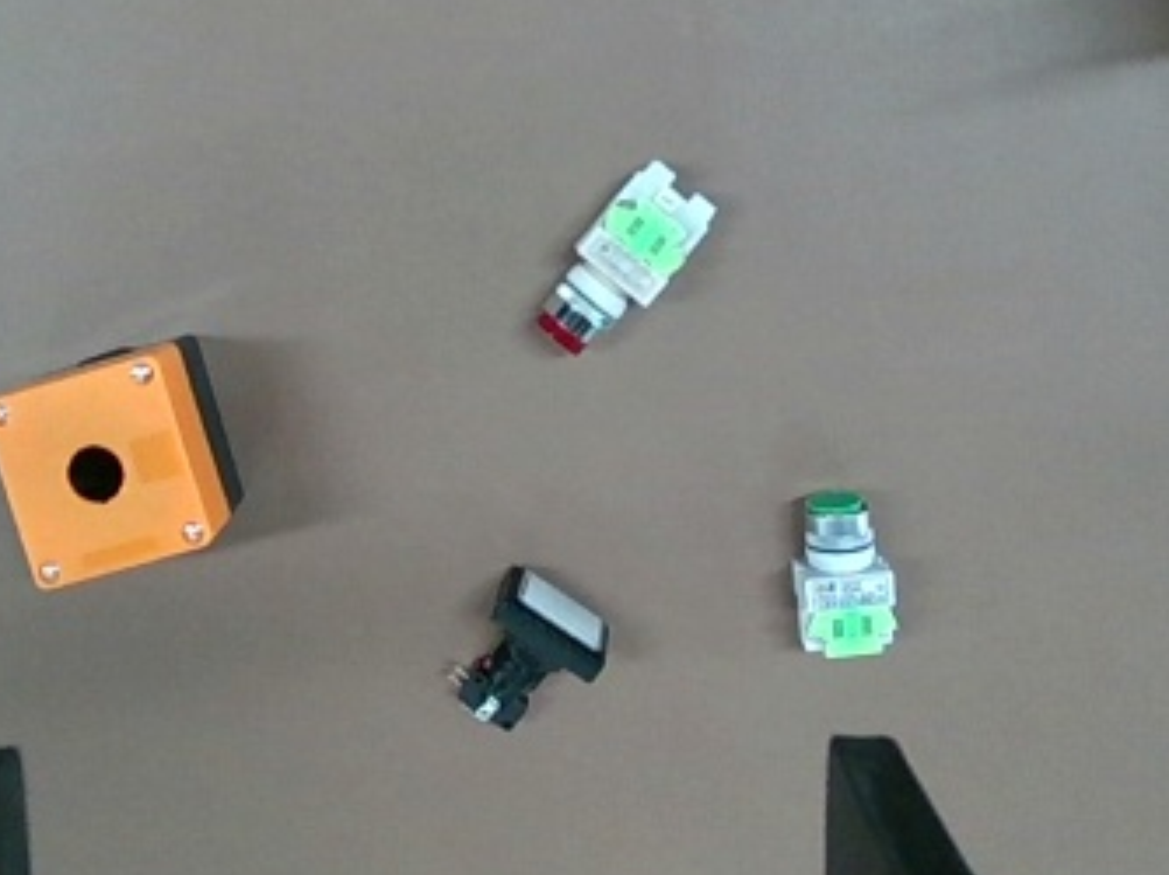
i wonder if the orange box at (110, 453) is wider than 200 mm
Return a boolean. false
